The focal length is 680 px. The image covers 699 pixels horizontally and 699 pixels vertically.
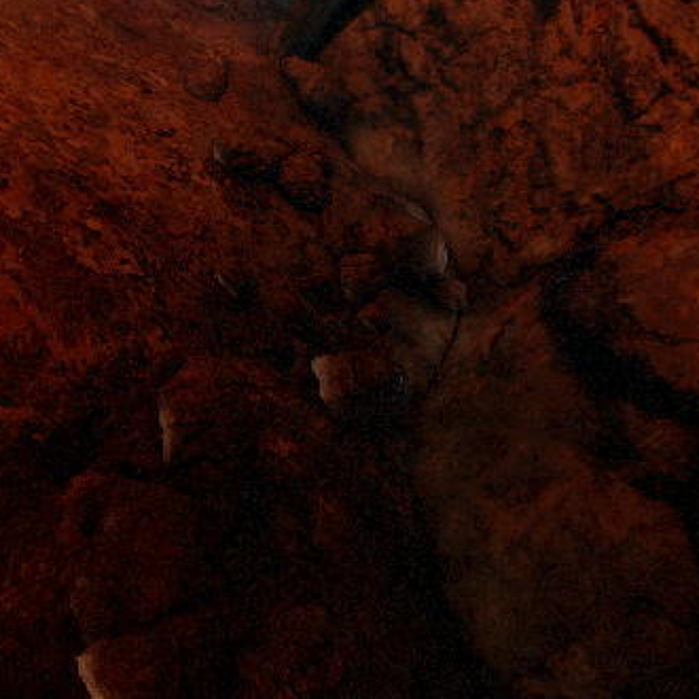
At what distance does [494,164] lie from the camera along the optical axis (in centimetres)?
312

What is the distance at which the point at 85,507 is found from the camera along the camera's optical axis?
4.41 ft

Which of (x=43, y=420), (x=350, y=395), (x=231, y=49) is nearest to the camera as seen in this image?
(x=43, y=420)

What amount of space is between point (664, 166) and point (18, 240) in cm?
208

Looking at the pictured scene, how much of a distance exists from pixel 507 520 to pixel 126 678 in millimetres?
1225

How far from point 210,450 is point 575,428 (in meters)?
1.08

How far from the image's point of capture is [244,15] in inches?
176

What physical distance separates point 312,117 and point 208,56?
67cm

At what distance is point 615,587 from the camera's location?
1842 mm

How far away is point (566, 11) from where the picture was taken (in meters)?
2.96

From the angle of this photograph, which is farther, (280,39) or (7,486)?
(280,39)

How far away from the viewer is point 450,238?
3.21m

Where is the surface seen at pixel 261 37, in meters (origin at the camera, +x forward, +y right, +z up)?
(3.95, -0.55, 1.95)

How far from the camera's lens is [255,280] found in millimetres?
2313

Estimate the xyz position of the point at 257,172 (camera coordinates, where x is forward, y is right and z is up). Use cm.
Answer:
(258, -37, 70)

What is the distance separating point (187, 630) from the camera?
1.26 m

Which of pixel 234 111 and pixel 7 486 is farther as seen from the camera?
pixel 234 111

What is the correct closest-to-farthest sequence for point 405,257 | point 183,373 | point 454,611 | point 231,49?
point 183,373
point 454,611
point 405,257
point 231,49

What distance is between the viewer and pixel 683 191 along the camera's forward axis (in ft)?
7.58

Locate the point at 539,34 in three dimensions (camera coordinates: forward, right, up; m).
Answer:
(3.08, 0.86, 1.46)

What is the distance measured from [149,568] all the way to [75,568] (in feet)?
0.47

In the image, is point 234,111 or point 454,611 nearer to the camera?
point 454,611

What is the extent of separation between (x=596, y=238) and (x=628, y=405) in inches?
30.8
